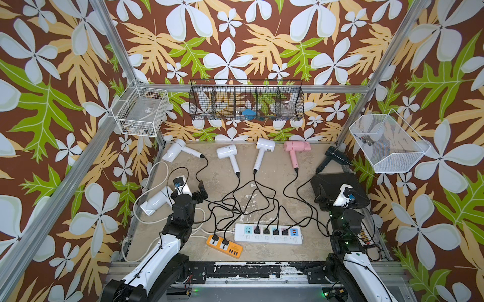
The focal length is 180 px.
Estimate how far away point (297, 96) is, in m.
0.965
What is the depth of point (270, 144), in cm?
113.3
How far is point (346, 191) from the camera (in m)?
0.666
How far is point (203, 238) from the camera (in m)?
0.837
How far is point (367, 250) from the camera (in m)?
0.797
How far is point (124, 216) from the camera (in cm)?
87.6
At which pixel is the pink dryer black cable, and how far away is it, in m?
(275, 232), 0.814 m
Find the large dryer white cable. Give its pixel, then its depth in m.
(136, 216), 0.918 m
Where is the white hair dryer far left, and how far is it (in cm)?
(178, 146), 114.2 cm
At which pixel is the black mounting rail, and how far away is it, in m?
(315, 272), 0.749 m
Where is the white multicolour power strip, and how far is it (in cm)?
(243, 232), 83.8 cm
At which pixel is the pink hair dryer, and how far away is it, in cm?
(292, 146), 113.5 cm
